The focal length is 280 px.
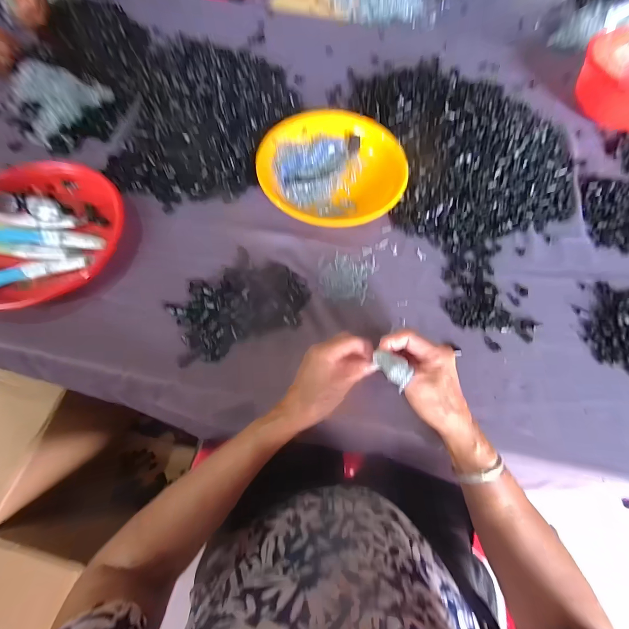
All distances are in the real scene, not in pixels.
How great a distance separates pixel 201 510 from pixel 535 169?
67.4cm

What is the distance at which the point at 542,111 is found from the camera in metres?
0.572

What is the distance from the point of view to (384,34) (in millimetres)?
688

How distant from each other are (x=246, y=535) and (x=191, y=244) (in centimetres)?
41.3

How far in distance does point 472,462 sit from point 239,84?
68.8 centimetres

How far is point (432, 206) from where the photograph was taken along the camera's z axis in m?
0.468

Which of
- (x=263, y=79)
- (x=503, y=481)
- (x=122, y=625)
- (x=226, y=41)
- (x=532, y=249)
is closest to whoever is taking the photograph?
(x=122, y=625)

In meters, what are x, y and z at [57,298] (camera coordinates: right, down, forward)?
(-0.358, -0.023, 0.395)

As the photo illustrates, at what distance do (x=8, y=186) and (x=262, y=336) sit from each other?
498 millimetres

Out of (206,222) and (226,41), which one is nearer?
(206,222)

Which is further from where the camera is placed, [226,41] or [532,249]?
[226,41]

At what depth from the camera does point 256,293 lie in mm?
408

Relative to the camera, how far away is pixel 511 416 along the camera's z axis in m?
0.371

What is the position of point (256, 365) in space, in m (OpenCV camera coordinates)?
(-0.078, 0.069, 0.386)

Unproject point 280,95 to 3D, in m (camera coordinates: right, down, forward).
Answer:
(-0.067, -0.428, 0.555)

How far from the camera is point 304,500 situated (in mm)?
373

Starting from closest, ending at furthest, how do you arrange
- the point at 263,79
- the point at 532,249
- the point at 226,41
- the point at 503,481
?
the point at 503,481
the point at 532,249
the point at 263,79
the point at 226,41

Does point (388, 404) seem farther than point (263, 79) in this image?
No

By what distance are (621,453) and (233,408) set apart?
19.63 inches

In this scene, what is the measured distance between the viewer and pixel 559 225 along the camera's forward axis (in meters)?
0.481

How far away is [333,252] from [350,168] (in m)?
0.176

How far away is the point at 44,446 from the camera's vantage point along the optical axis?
54.7 centimetres

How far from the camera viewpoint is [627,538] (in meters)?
1.022
